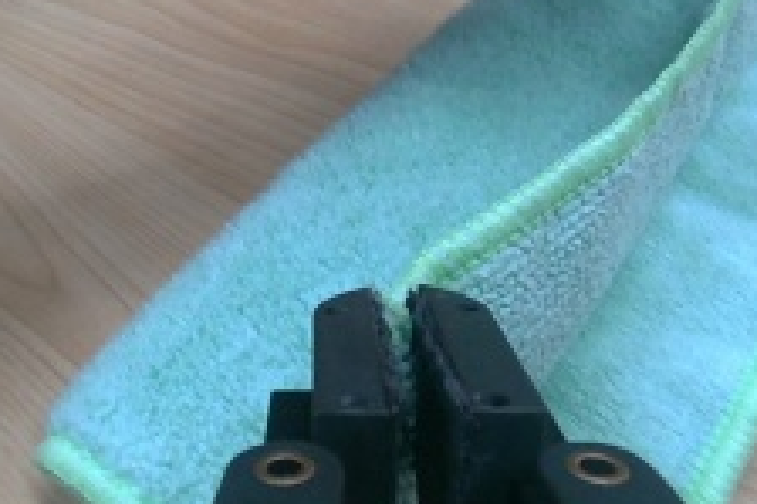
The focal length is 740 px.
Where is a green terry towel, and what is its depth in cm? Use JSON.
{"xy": [606, 167], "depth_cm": 12.5}
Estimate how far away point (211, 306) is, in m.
0.17
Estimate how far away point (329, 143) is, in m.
0.20
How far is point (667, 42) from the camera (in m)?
0.21
